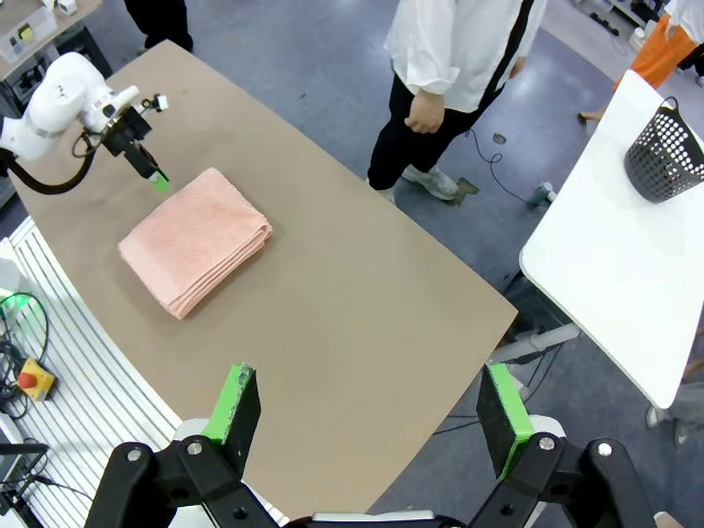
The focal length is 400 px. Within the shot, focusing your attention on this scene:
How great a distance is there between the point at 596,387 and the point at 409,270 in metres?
1.495

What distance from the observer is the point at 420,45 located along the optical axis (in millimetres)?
752

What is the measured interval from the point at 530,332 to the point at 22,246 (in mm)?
1798

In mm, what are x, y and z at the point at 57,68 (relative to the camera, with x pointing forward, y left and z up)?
(464, 490, 332)

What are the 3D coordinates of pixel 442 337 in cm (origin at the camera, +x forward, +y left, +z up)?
(74.9, -17.1, -13.0)

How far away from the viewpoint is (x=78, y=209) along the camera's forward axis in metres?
0.748

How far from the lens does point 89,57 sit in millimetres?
1913

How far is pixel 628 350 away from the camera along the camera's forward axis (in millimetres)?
798

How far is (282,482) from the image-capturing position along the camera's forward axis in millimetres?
625

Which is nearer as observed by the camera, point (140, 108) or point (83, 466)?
point (140, 108)

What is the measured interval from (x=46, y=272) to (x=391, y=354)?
89.3cm

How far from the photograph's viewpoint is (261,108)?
0.884 meters

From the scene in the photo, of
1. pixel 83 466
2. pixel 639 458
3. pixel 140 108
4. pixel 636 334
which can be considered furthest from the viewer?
pixel 639 458

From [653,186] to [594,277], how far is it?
1.302 feet

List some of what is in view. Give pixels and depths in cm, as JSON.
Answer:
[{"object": "towel", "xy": [195, 241], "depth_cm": 69.6}]

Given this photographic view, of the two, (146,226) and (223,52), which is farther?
(223,52)

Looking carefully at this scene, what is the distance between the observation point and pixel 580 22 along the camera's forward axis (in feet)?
9.156

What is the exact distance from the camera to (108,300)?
0.693 m
